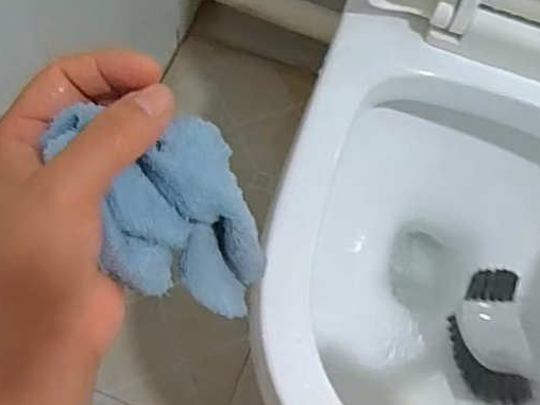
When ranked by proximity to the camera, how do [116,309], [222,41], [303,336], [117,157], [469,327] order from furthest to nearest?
1. [222,41]
2. [469,327]
3. [303,336]
4. [116,309]
5. [117,157]

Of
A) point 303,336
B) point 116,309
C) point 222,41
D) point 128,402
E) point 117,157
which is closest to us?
point 117,157

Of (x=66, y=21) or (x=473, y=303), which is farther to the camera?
(x=66, y=21)

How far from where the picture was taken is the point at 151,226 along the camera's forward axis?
0.241m

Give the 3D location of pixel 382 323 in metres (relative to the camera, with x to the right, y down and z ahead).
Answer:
(0.111, 0.121, 0.624)

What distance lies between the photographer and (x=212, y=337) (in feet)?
2.630

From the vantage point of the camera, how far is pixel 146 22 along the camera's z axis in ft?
2.800

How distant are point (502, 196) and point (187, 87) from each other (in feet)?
1.629

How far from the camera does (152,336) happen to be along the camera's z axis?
0.784 metres

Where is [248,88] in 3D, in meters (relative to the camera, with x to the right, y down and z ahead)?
(-0.037, -0.190, 1.024)

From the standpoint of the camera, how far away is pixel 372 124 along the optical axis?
0.664 meters

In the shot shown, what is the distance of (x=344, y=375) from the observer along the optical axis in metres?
0.561

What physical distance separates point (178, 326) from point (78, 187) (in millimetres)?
609

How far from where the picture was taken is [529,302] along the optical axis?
0.640 metres

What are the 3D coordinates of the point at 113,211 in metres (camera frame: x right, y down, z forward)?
(-0.061, 0.003, 0.232)

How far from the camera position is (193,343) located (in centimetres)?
79.7

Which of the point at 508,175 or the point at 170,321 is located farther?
the point at 170,321

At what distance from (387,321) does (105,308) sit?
17.29 inches

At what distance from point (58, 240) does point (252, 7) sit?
86.8cm

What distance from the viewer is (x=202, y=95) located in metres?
0.960

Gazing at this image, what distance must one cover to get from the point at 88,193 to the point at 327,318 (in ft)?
1.377

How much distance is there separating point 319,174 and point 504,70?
0.209m

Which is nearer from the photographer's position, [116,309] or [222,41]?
[116,309]
